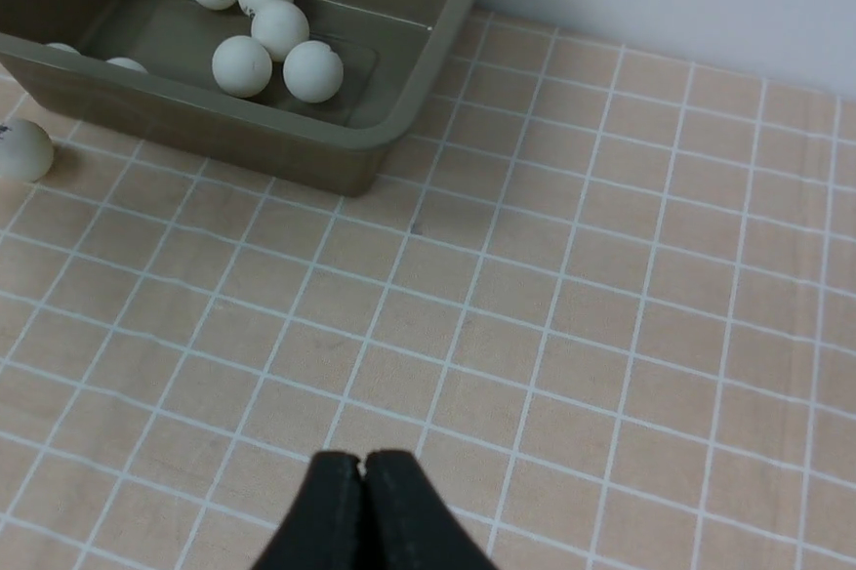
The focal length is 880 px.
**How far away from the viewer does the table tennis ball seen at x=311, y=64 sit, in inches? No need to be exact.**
23 inches

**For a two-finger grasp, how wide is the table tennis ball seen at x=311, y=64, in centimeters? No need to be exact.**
4 centimeters

